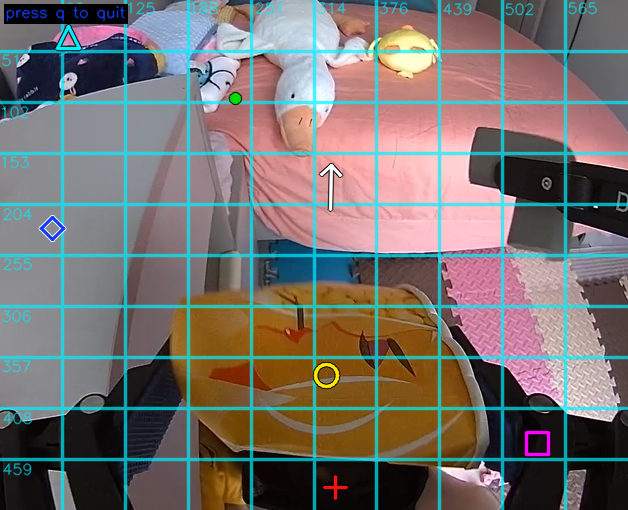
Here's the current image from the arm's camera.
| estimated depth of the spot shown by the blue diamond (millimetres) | 198 |
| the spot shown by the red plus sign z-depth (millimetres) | 649 |
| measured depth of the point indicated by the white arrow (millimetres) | 773 |
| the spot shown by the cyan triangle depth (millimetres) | 448 |
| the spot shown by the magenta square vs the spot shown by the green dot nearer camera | spot shown by the magenta square |
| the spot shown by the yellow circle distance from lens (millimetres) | 86 |
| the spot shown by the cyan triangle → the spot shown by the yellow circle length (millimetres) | 753 |
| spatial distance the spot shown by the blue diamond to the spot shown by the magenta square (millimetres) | 281 |
